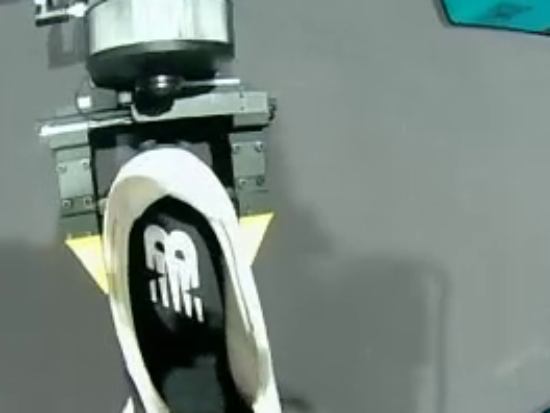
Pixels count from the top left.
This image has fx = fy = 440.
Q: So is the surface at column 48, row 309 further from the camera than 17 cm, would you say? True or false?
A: true
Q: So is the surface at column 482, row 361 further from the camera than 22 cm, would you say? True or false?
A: true
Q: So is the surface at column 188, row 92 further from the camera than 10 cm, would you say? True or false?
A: true
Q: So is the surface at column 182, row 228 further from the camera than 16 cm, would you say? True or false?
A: true
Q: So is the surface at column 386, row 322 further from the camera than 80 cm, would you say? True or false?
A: false
